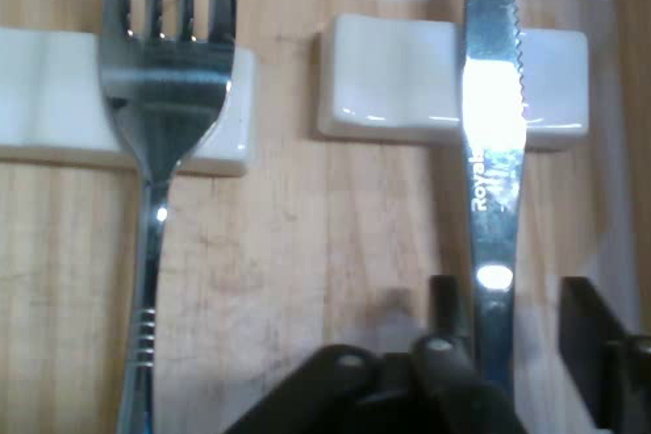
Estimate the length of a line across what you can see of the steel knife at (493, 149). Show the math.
Physical size: about 1.6 cm
Edge pixels: (465, 151), (524, 148)
Size in pixels = sqrt((524 - 465)^2 + (151 - 148)^2) = 59 px
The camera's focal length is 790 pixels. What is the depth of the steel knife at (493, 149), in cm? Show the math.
Distance = focal length * physical size / size in pixels = 790 * 1.6 / 59 = 21.4 cm
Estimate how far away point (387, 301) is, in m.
0.221
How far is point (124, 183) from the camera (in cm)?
21.4
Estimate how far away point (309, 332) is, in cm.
21.6
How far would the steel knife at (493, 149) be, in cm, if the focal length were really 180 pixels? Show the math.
Distance = focal length * physical size / size in pixels = 180 * 1.6 / 59 = 4.9 cm
